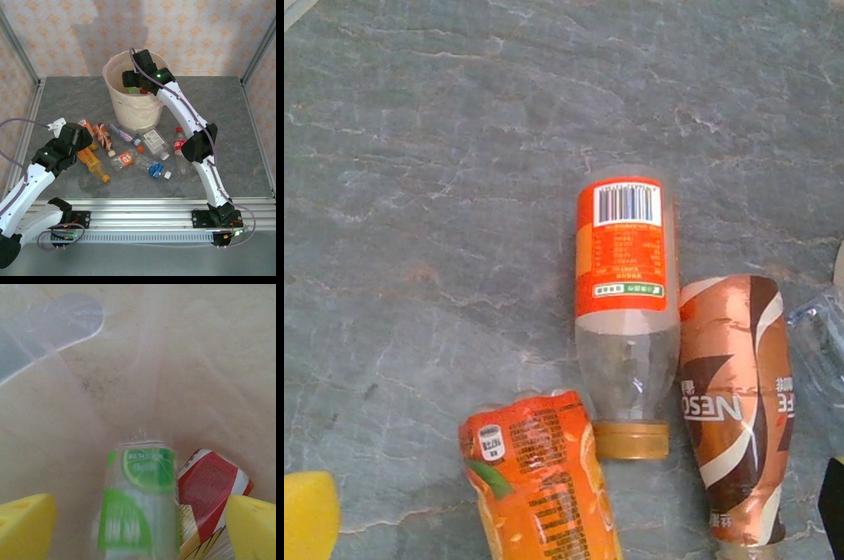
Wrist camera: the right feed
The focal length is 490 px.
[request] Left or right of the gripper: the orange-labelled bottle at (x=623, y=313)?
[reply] Right
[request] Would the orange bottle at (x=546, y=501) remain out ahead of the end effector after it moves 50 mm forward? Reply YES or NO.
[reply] YES
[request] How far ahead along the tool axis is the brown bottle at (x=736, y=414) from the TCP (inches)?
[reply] About 5 in
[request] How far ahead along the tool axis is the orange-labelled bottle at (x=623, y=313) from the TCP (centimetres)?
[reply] About 15 cm
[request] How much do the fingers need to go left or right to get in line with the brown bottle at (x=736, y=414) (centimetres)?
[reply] Right 8 cm
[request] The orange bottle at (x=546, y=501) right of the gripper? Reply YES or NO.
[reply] NO
